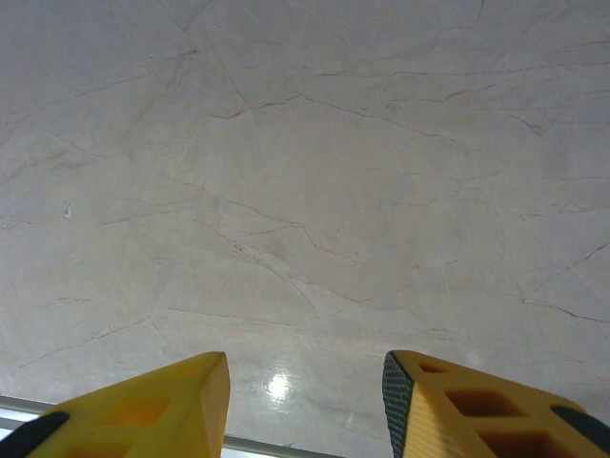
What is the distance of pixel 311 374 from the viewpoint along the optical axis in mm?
262

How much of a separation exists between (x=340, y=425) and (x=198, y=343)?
11.8 centimetres

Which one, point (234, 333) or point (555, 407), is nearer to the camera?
point (555, 407)

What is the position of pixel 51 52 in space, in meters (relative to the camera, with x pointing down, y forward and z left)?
(-0.136, 0.285, 0.191)

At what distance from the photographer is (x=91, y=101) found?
28.1 cm

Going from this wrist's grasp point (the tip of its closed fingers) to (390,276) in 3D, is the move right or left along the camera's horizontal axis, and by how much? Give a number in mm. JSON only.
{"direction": "right", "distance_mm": 57}

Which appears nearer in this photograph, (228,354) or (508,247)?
(508,247)

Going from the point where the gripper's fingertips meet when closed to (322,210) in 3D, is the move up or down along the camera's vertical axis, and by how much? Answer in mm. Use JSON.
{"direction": "up", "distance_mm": 48}

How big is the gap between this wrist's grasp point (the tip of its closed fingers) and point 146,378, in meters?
0.037

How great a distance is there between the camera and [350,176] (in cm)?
24.3

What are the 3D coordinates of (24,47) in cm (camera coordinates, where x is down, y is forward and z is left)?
(-14.3, 29.0, 21.6)

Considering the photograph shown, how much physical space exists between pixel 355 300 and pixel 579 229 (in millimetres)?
138

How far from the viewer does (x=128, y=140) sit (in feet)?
0.909

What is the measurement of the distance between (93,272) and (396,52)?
27.2 centimetres

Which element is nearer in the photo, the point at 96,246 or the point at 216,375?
the point at 216,375

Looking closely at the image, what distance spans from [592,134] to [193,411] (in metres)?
0.250

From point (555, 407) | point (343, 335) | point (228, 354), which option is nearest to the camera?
point (555, 407)

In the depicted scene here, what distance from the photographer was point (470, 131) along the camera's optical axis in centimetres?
22.5

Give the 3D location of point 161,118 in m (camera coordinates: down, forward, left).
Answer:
(-0.081, 0.269, 0.100)

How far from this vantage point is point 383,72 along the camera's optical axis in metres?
0.233

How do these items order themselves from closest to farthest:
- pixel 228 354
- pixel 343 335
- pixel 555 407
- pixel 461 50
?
pixel 555 407 → pixel 461 50 → pixel 343 335 → pixel 228 354

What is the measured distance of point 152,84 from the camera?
0.269 metres

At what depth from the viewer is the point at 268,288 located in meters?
0.263

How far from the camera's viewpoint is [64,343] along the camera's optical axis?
1.007ft

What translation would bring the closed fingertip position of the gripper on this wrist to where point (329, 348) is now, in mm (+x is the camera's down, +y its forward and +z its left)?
(46, 164, -18)

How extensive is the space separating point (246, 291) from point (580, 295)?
0.688 feet

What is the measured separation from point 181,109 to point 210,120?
2.4 cm
